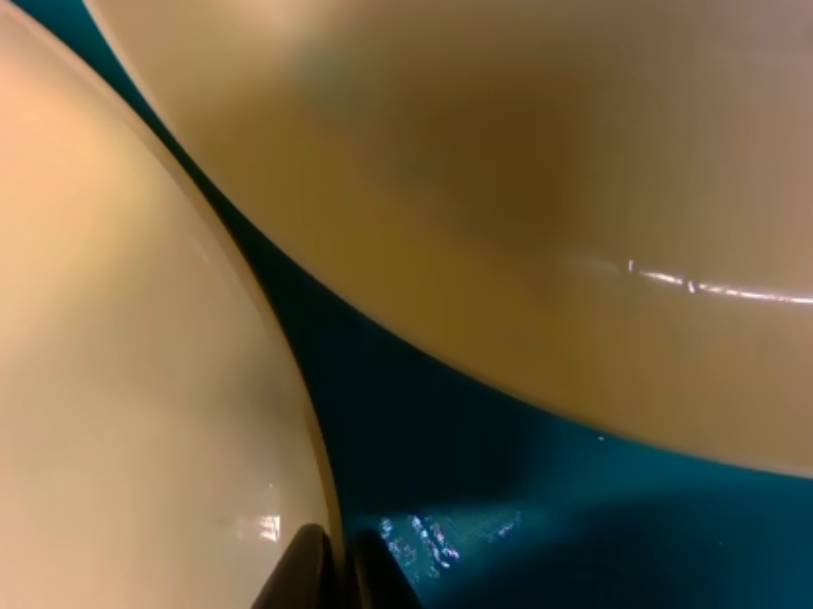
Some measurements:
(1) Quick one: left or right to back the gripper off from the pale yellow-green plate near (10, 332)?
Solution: right
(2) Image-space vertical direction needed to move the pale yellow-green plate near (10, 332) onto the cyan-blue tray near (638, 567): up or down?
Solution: down
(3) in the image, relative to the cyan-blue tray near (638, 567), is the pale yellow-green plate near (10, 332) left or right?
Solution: left
